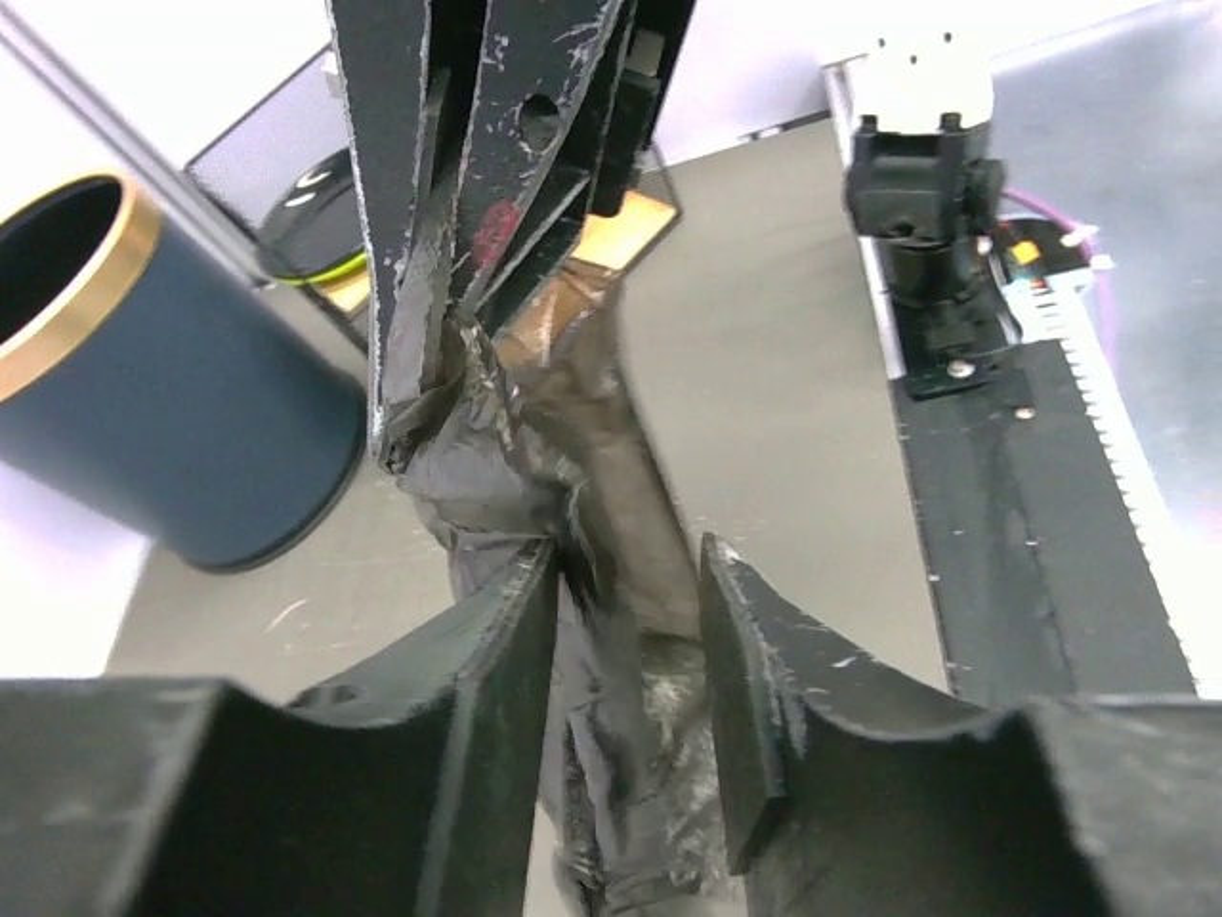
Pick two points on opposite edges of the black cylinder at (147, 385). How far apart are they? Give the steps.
Real span ≈ 20.9 cm
Endpoints: (56, 488), (240, 281)
Span in the image = √((240 − 56)² + (488 − 281)²) = 277 px
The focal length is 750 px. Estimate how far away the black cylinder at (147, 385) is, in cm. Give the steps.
Distance = focal length × real span ÷ span in the image = 750 × 20.9 ÷ 277 = 56.6 cm
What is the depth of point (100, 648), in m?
0.687
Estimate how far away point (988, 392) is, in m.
0.495
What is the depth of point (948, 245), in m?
0.484
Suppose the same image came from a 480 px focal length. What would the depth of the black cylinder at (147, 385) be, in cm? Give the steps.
Distance = focal length × real span ÷ span in the image = 480 × 20.9 ÷ 277 = 36.2 cm
